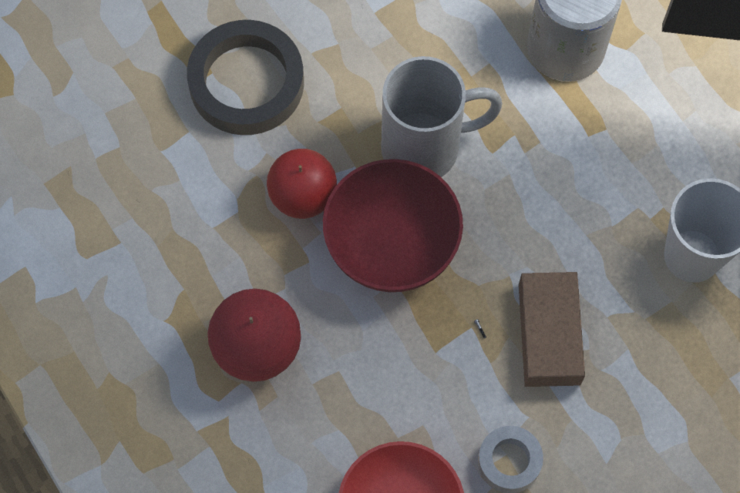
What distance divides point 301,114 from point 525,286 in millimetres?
269

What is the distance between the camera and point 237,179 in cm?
145.2

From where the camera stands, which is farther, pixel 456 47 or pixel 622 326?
pixel 456 47

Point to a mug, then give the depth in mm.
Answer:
(428, 105), 1454 mm

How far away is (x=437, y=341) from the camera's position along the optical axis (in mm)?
1400

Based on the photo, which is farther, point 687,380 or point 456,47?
point 456,47

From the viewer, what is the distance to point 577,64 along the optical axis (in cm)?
145.1

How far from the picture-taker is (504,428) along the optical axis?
53.28 inches

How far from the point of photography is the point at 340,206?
1.413 m

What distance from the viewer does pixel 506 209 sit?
1.443m

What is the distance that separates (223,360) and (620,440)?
0.347 m

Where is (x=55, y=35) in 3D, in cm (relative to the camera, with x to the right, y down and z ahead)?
(-29.6, -19.9, 150.3)

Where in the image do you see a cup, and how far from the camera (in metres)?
[703, 229], 1.426 metres

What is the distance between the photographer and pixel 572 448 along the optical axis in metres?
1.367

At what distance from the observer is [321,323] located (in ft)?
4.609

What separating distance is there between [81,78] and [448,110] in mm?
345

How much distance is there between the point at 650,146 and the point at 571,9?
160 mm

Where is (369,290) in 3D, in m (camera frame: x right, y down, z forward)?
(0.000, 0.039, 1.416)
